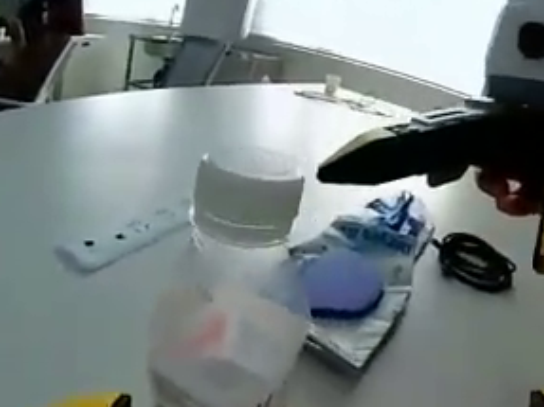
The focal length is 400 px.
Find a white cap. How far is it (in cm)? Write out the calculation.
Pixel: (247, 186)
Endpoints: (194, 195), (300, 195)
Apparent size = 300 - 194 = 106 px
Real size ~ 3.0 cm
Distance = focal length * real size / apparent size = 400 * 3.0 / 106 = 11.3 cm
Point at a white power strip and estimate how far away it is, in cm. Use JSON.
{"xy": [95, 252], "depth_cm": 32.4}
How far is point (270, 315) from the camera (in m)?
0.121
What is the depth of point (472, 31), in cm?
216.1
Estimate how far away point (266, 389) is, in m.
0.126
